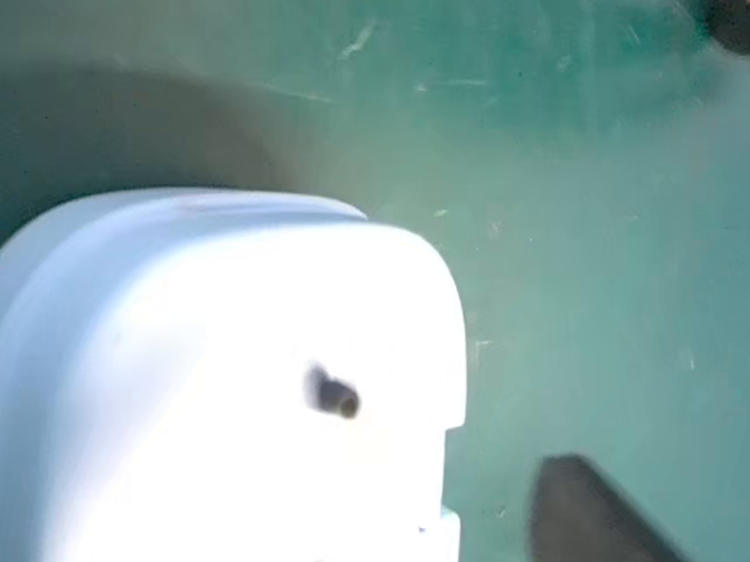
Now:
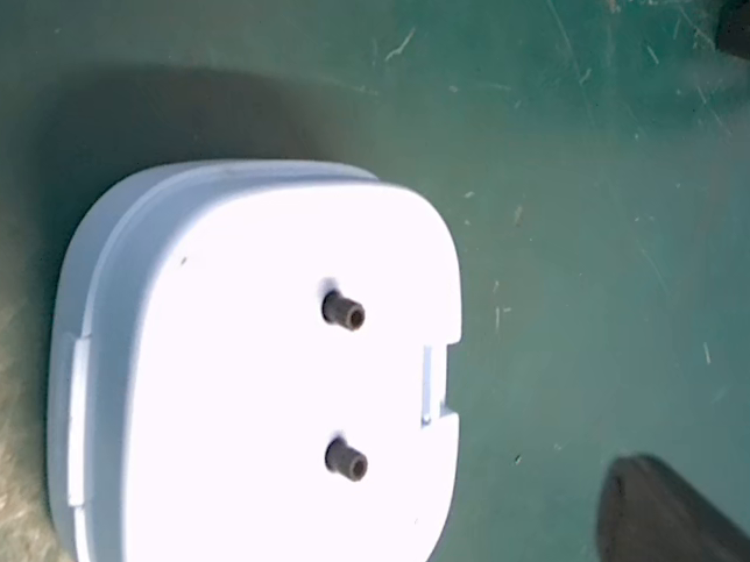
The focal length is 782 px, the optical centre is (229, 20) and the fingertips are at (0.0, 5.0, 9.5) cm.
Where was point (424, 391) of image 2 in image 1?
[424, 490]
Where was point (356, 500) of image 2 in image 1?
out of view
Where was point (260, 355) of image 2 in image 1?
[228, 461]
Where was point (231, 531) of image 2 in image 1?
out of view
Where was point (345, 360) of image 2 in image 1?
[335, 460]
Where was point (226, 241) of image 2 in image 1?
[179, 307]
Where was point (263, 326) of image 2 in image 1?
[231, 420]
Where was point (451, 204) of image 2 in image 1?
[422, 226]
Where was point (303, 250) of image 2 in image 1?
[279, 317]
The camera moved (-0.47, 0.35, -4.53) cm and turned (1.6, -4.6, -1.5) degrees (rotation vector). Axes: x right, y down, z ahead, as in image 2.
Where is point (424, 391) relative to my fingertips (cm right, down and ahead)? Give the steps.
In image 1: (424, 490)
Lens distortion: small
Without the rotation = (424, 490) rotated by (-1.6, 4.6, 1.5) degrees = (483, 538)
Parallax in y = 538 - 391 = 147 px
Pixels from centre = 538 - 20 = 518 px
Depth = (focal length * move down - pixels from centre * move ahead) / parallax = (782 * 0.35 - 518 * (-4.53)) / 147 = (273.7 - (-2346.54)) / 147 = 2620.24 / 147 = 17.8 cm
Right of the camera: about 4.4 cm
Down from the camera: about 7.9 cm
From the fingertips = (right, down, depth) - fingertips = (4.4, 7.9, 17.8) - (0.0, 5.0, 9.5) = (4.4, 2.9, 8.3) cm
If I closed now, would that point be between the fingertips? no
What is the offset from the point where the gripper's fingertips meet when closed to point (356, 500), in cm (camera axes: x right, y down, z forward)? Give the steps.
In image 1: out of view, so can't triangulate
Depth: about 16.7 cm
Right of the camera: about 2.7 cm
Down from the camera: about 9.6 cm
From the fingertips = (right, down, depth) - fingertips = (2.7, 9.6, 16.7) - (0.0, 5.0, 9.5) = (2.7, 4.6, 7.2) cm
If I closed now, would that point be between the fingertips? no
